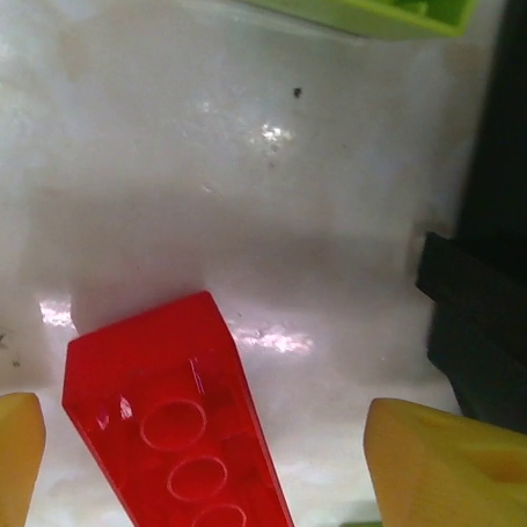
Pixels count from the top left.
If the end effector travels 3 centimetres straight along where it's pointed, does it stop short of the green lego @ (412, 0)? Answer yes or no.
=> No
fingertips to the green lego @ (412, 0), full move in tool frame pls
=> Move the gripper 3.4 centimetres to the right, 7.7 centimetres up and 1.7 centimetres forward.
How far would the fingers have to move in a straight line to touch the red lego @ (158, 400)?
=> About 1.6 centimetres straight-line.
